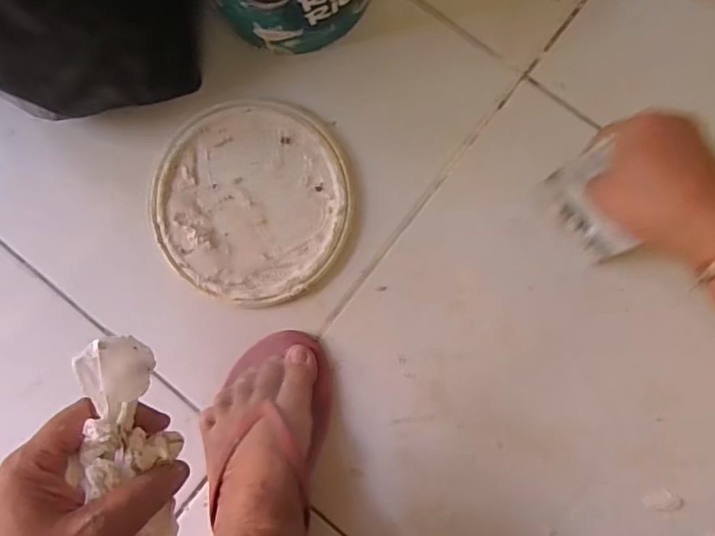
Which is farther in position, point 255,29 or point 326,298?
point 326,298

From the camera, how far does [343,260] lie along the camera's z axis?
46.6 centimetres

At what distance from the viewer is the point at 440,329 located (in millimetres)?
461

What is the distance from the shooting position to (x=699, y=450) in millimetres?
450

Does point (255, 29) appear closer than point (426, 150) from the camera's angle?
Yes

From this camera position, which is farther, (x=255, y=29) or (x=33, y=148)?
(x=33, y=148)

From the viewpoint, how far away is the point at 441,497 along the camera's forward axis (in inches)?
18.54

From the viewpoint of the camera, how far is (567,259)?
0.45 m

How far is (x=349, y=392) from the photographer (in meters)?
0.47

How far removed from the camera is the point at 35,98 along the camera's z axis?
402mm

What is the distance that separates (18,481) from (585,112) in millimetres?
463

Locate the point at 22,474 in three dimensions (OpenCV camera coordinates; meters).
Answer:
(-0.159, 0.098, 0.248)

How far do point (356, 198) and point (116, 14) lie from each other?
228mm

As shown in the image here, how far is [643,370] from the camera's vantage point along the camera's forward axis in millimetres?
456

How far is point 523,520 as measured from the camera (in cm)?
46.5

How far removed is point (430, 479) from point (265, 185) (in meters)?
0.29

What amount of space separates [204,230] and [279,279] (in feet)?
0.26

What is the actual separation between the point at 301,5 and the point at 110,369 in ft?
0.92

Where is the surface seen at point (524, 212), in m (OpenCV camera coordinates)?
(0.133, -0.044, 0.449)

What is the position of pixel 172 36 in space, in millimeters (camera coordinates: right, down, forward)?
(-151, -189, 438)

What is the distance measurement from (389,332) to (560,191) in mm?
177
